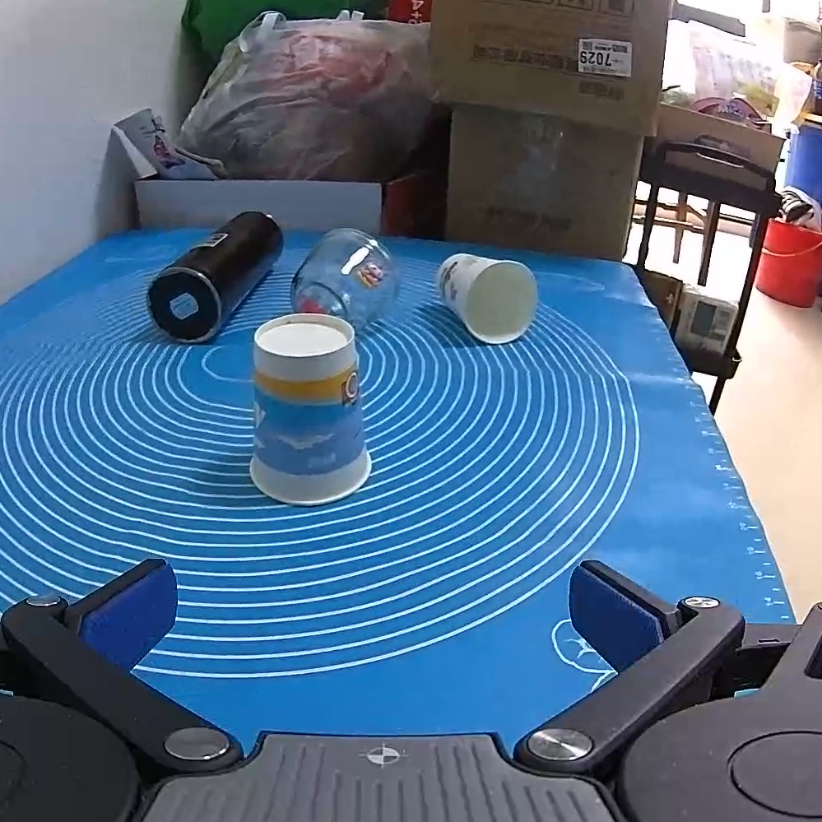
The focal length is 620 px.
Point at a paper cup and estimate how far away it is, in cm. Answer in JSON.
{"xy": [309, 449], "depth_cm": 31.1}
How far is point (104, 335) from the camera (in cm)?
49.0
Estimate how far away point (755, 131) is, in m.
0.64
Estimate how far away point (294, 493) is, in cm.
32.2
